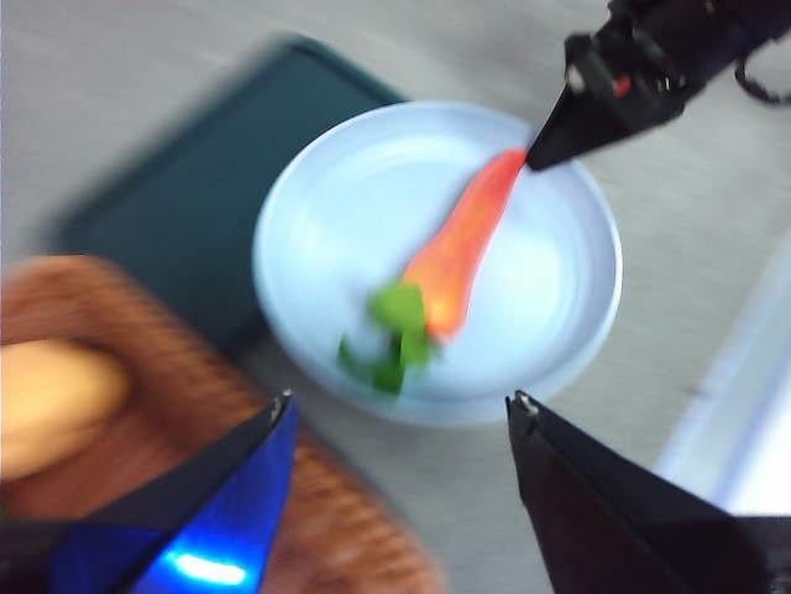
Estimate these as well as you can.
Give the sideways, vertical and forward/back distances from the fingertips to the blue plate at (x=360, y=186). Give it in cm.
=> 3.1 centimeters left, then 1.0 centimeters up, then 27.2 centimeters forward
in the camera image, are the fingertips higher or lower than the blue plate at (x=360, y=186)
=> Lower
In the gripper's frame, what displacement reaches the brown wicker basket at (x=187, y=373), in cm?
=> 11.5 centimeters left, then 6.9 centimeters down, then 15.8 centimeters forward
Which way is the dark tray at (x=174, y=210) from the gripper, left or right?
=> Left
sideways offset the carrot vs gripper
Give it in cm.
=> 3.4 centimeters right
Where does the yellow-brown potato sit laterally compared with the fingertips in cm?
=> 17.6 centimeters left
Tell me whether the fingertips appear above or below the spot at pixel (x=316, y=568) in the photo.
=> Above
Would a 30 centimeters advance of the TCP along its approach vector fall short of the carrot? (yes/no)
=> No
